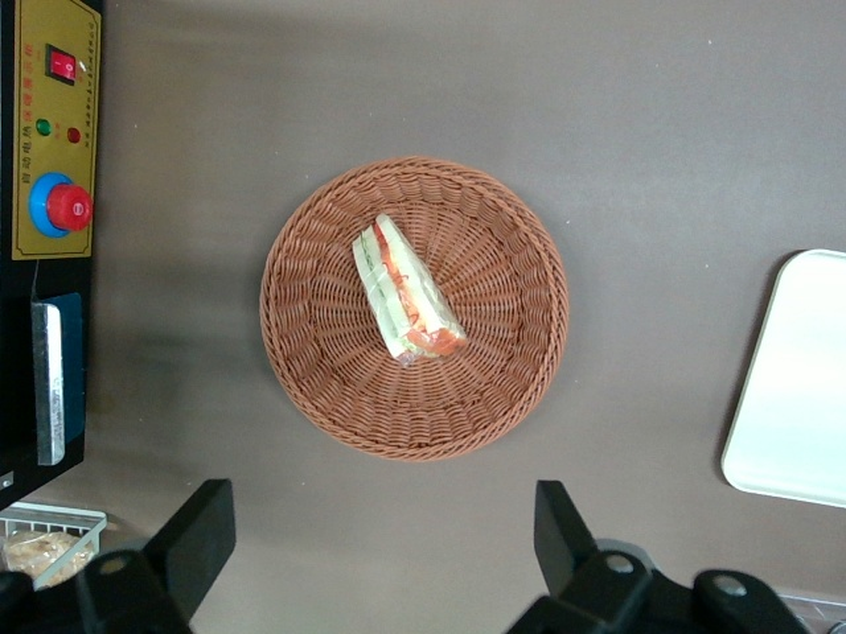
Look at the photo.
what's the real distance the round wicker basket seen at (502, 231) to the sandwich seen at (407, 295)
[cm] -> 12.7 cm
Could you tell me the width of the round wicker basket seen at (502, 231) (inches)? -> 11.5 in
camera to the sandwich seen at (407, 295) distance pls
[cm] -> 43.3 cm
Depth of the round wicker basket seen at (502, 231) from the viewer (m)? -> 0.495 m
